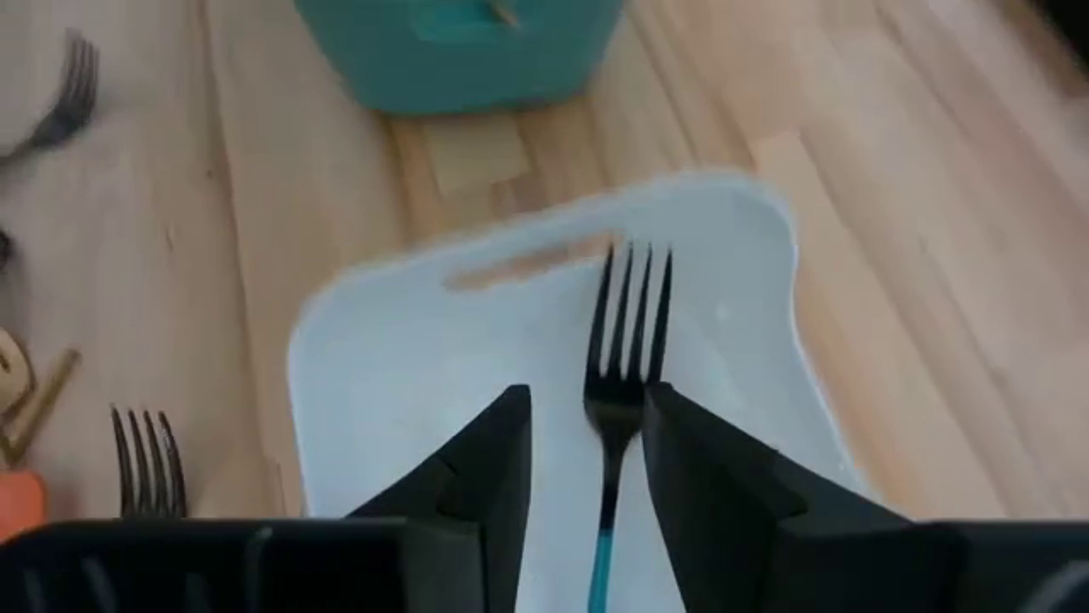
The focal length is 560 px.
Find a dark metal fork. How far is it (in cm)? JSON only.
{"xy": [153, 496], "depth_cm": 21.1}
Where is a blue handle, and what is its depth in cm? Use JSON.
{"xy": [603, 559], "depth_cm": 19.0}
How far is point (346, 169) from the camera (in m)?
0.254
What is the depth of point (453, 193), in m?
0.247
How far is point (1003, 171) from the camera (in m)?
0.235
